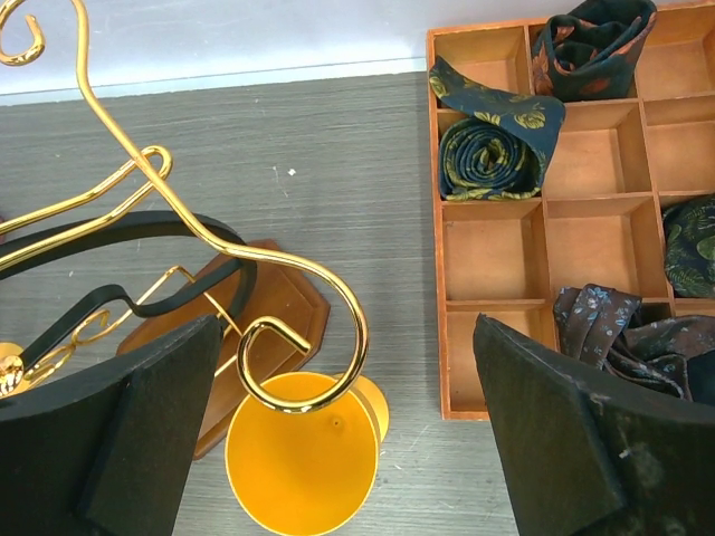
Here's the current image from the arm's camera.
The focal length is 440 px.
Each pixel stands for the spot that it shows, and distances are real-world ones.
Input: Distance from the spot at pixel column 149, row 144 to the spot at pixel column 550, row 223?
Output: I'd say 42.5cm.
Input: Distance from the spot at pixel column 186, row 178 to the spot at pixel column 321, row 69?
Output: I'd say 18.6cm.
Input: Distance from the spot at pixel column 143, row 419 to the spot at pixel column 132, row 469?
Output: I'd say 1.0cm.
